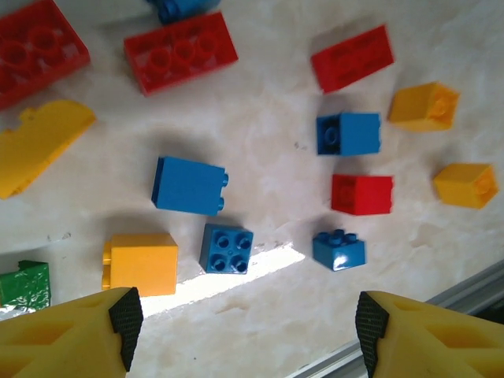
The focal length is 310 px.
<question>Which is farther from the tips of the gripper's fingers, the orange-yellow cube seen at column 140, row 264 or the red cube seen at column 362, row 194?</question>
<answer>The red cube</answer>
<question>In the image, is the taller blue block seen at column 190, row 185 up or down from the orange-yellow cube seen at column 140, row 264?</question>
<answer>Up</answer>
<question>The red cube seen at column 362, row 194 is the destination. Which way should the blue two-by-two brick seen at column 227, row 248 be pushed: left or right?</question>
<answer>Right</answer>
<question>Is the taller blue block seen at column 190, row 185 right or left of the gripper's fingertips from this viewpoint?</question>
<answer>Left</answer>
